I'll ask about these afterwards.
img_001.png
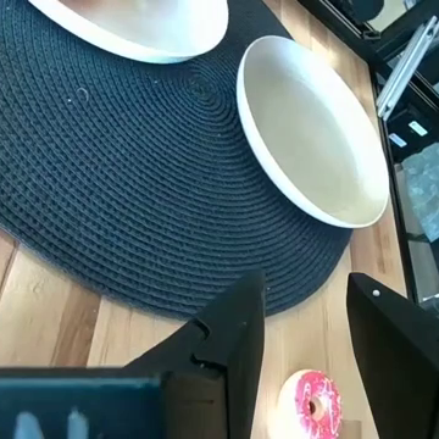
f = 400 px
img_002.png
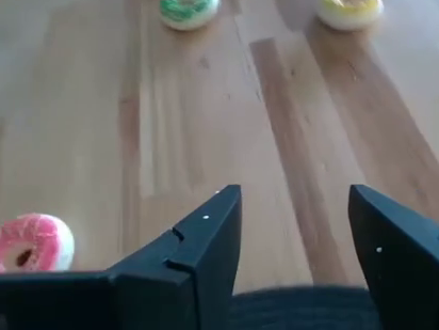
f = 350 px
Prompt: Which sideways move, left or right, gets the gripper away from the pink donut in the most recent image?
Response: right

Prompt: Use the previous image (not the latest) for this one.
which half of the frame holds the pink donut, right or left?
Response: right

